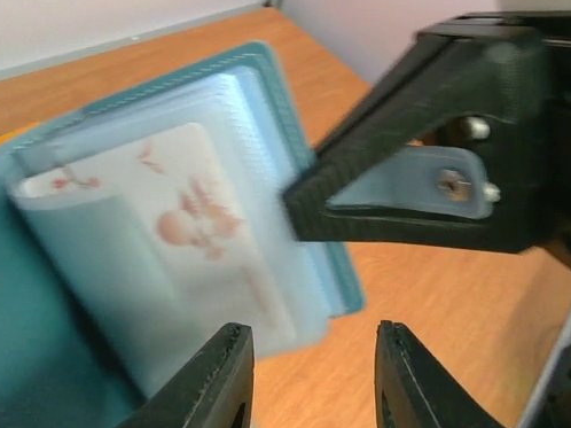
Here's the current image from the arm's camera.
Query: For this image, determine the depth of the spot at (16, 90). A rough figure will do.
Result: 22 in
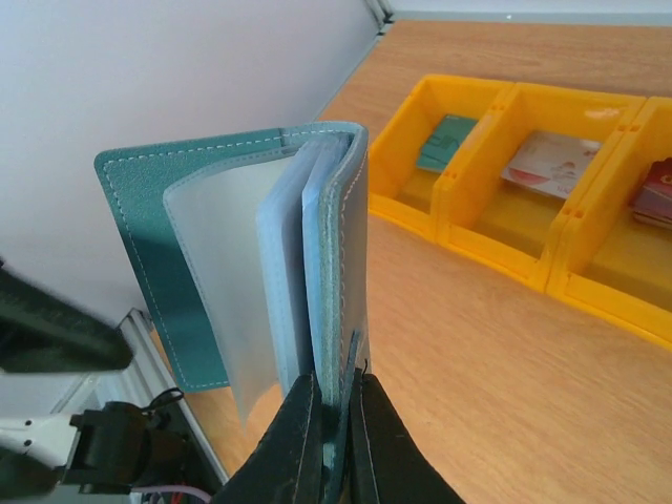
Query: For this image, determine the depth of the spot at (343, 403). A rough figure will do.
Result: 3 in
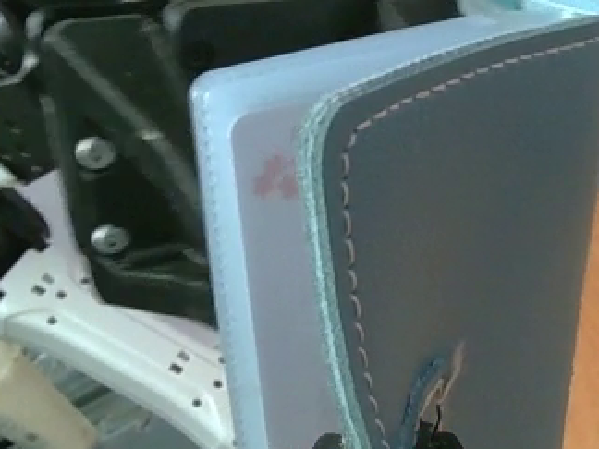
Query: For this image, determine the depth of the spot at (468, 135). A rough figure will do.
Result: 3 in
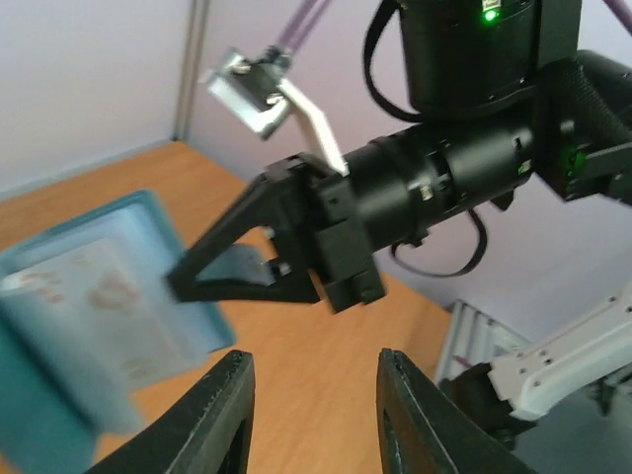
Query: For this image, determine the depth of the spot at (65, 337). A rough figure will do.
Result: 7 in
